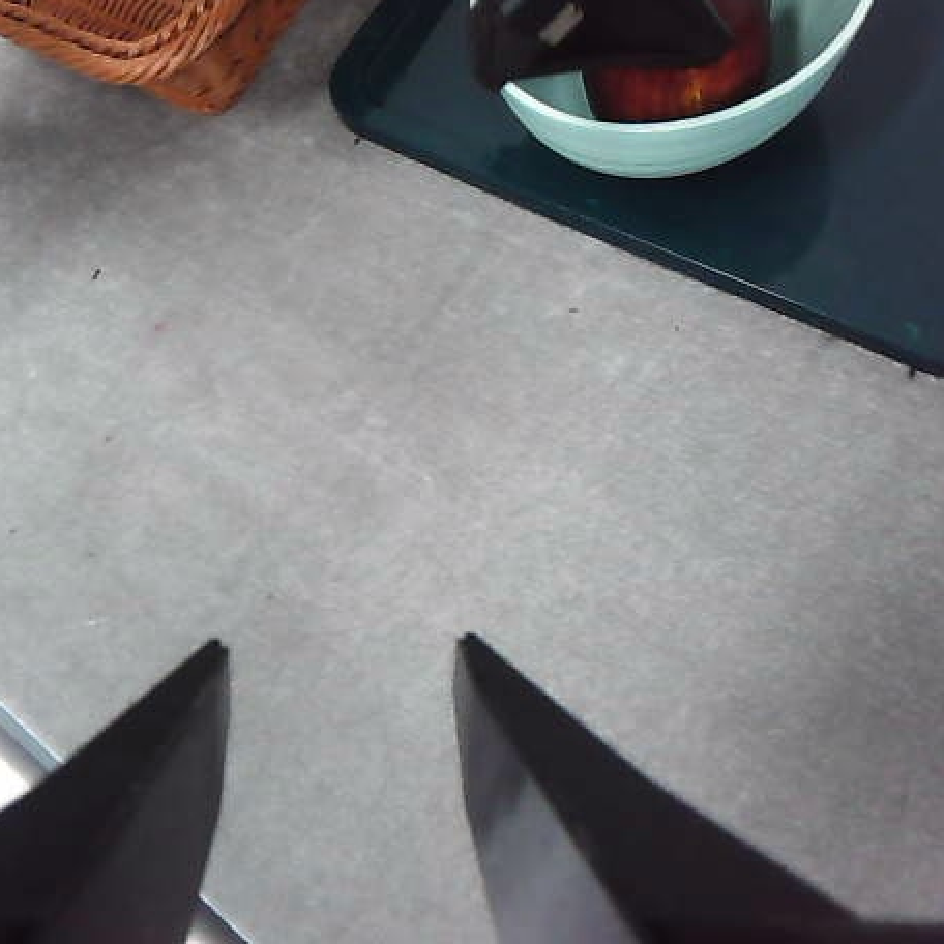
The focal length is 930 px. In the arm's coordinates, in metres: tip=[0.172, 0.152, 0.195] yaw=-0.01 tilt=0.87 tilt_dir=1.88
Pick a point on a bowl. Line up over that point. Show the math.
Bowl: pixel (694, 127)
Going straight down, the gripper lands at: (541, 790)
Gap right in the image ≈ 0.066 m
Gap up in the image ≈ 0.171 m
Image right, in the arm's axes = (cos(yaw), sin(yaw)) = (cos(-0.01), sin(-0.01)) = (1.000, -0.010)
Image up, in the arm's axes = (-sin(yaw), cos(yaw)) = (0.010, 1.000)
Move = gap right × image right + gap up × image up = 0.066 × (1.000, -0.010) + 0.171 × (0.010, 1.000) = (0.068, 0.170) m
Target = tip + move = (0.172, 0.152) + (0.068, 0.170) = (0.240, 0.322) m
Distance to move = √(0.068² + 0.170²) = 0.183 m
Lined up already (within 0.02 m)? 0.183 ≥ 0.02, so no
